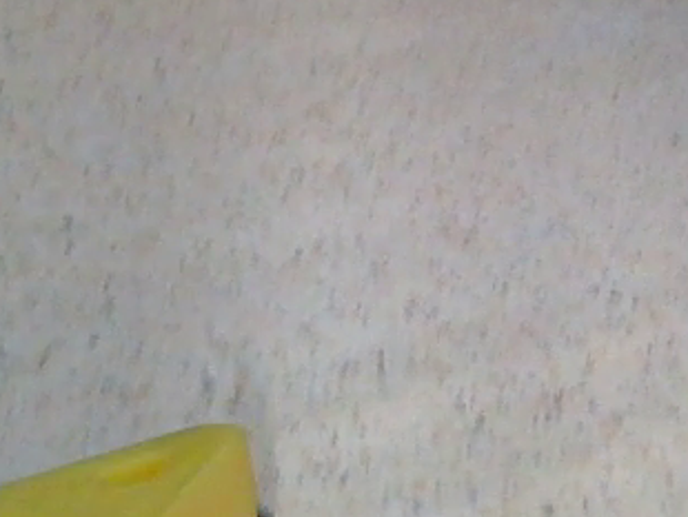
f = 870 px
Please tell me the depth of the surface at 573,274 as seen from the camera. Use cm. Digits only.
33.3
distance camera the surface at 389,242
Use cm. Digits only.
33.2
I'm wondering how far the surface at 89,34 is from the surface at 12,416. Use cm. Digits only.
19.5
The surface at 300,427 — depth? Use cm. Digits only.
27.5
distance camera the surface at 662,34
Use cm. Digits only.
47.7
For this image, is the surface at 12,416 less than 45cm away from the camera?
Yes.
